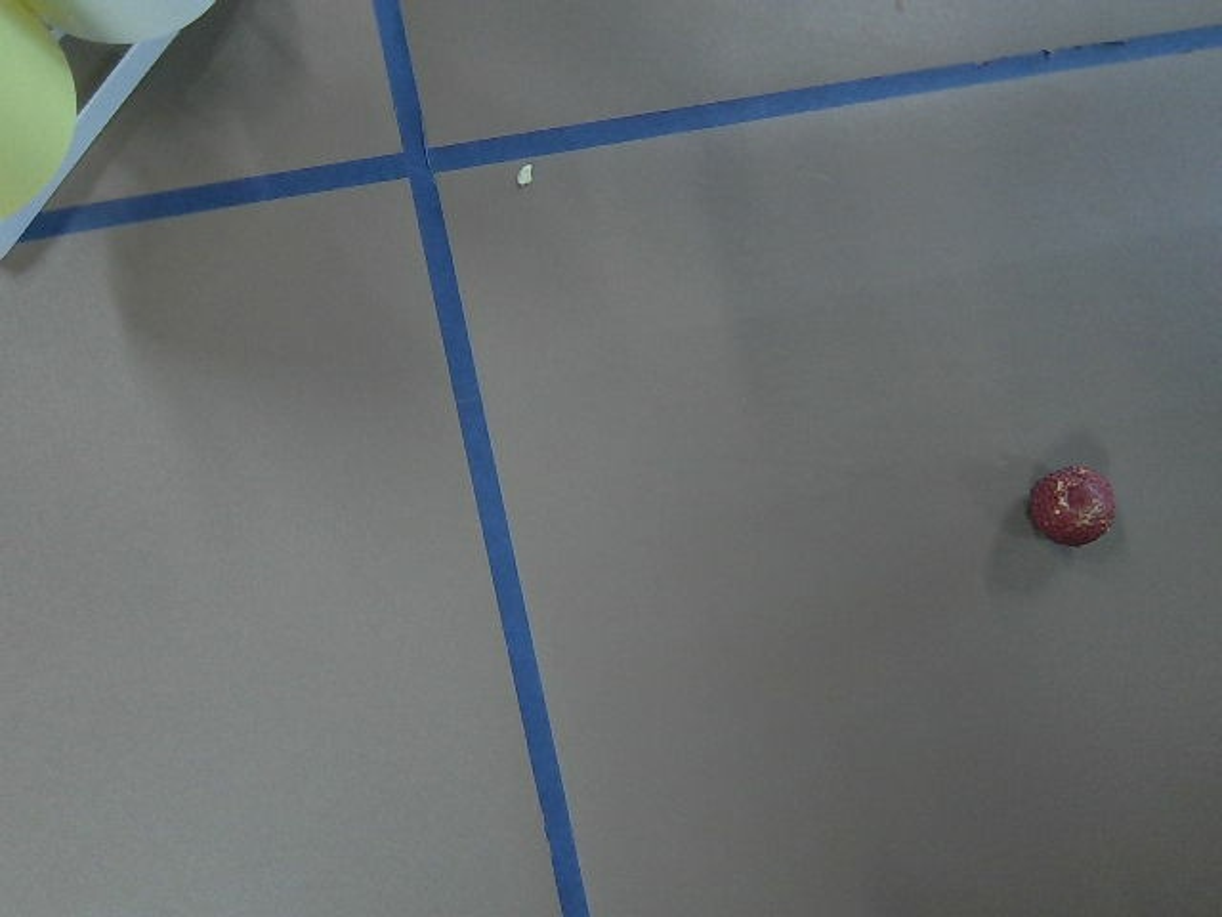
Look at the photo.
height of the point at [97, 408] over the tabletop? 0.0 centimeters
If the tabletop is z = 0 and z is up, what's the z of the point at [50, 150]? 7.9 centimeters
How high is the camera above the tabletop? 34.0 centimeters
